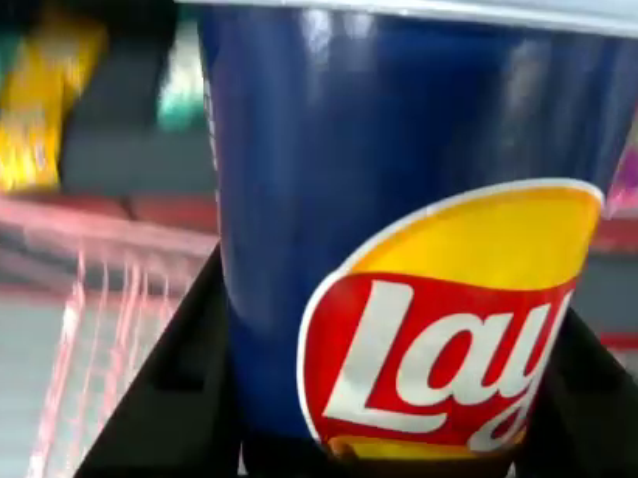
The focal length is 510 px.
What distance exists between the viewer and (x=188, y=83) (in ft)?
1.923

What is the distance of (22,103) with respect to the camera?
653mm

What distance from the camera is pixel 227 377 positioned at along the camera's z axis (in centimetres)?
7.4

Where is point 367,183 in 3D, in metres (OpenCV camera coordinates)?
(0.005, -0.005, 0.049)

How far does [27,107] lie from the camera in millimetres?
649

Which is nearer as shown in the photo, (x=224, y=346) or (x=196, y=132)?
(x=224, y=346)

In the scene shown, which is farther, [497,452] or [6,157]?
[6,157]

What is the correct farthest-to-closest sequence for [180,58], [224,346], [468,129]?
1. [180,58]
2. [224,346]
3. [468,129]

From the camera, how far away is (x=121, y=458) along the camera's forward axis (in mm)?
60

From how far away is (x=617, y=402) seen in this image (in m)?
0.067

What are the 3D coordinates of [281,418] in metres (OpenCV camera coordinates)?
(-0.005, 0.024, 0.066)

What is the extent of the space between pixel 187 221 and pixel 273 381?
580 millimetres

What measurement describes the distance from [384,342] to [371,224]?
0.014 metres

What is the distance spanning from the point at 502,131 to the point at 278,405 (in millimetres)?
43

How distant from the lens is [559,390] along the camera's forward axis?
6.9 centimetres

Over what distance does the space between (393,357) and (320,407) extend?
0.013 metres

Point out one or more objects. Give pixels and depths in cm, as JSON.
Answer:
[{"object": "held canister", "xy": [421, 283], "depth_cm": 5.1}]

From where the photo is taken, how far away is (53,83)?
652 millimetres
